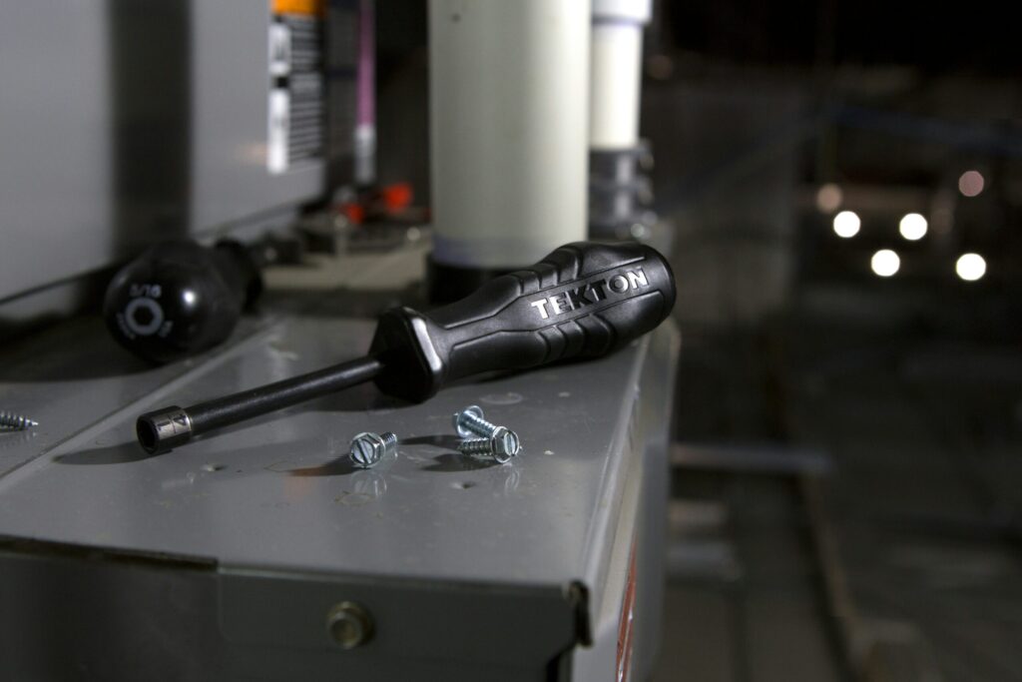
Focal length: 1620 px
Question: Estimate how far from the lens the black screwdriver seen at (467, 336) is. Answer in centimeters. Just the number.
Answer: 55.1

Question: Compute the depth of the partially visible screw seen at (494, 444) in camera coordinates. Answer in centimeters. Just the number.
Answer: 49.8

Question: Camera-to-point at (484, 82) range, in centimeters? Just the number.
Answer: 66.2

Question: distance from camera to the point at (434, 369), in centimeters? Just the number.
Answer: 53.9

